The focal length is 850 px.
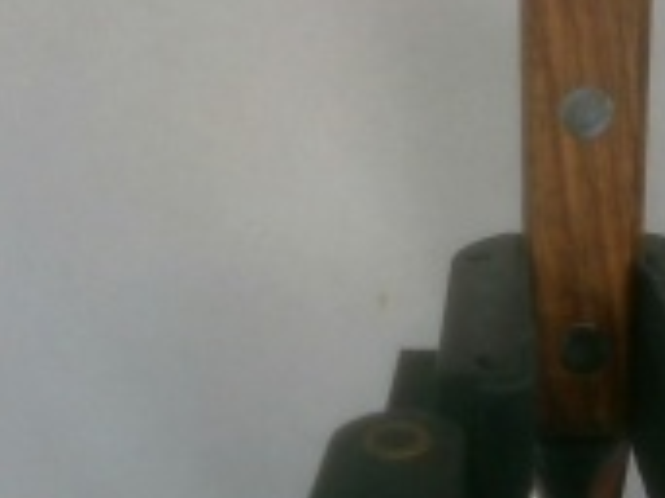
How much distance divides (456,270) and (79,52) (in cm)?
12.4

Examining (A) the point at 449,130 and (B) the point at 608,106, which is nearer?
(B) the point at 608,106

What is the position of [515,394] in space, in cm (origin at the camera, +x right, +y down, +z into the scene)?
(1.5, 1.2, 6.8)

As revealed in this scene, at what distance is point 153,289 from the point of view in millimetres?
173

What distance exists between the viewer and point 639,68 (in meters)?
0.075

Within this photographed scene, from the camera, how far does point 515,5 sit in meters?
0.163

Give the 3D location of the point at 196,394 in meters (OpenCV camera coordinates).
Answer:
(-0.025, 0.027, 0.168)

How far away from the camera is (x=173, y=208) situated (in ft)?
0.575

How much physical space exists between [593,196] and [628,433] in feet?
0.080

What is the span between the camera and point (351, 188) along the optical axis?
0.166 meters

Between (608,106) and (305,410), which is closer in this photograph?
(608,106)

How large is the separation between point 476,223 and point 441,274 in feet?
0.038

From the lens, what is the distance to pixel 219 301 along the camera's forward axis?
0.169 m

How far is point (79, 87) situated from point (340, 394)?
0.083m

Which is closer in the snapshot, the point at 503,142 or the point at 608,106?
the point at 608,106

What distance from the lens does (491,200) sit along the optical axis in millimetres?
158

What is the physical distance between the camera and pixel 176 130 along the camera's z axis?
17.8 cm

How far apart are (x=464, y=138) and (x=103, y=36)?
0.078 meters

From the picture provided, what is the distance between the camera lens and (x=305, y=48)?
17.3 centimetres

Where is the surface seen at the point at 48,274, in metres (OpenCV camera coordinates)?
(-0.054, 0.005, 0.180)

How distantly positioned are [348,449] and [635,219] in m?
0.034
